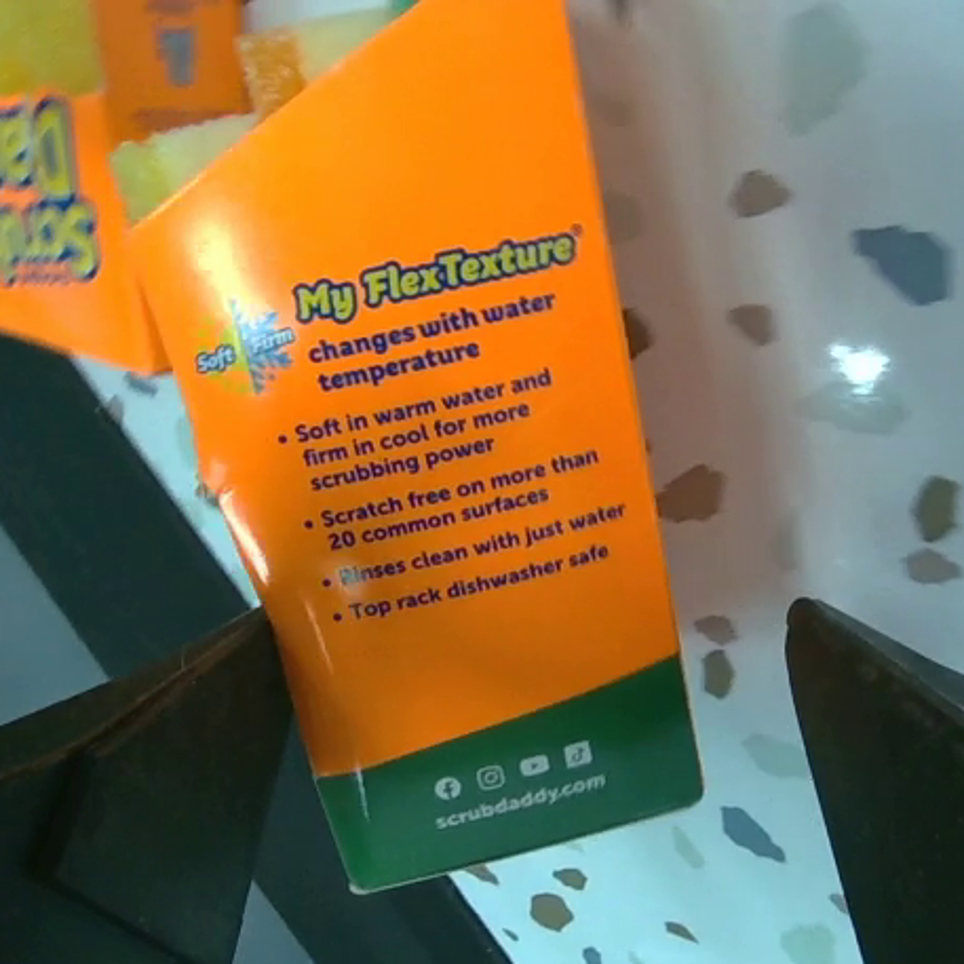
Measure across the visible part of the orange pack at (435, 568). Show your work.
Physical size ≈ 11.9 cm
Opposite edges: (336, 70), (493, 858)
Apparent size = √((493 − 336)² + (858 − 70)²) = 803 px
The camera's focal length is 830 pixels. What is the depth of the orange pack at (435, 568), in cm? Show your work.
Depth = focal length × physical size / apparent size = 830 × 11.9 / 803 = 12.3 cm
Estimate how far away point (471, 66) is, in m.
0.11
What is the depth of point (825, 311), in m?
0.16
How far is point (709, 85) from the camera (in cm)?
15.4
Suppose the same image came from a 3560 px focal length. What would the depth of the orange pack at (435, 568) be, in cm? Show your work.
Depth = focal length × physical size / apparent size = 3560 × 11.9 / 803 = 52.8 cm
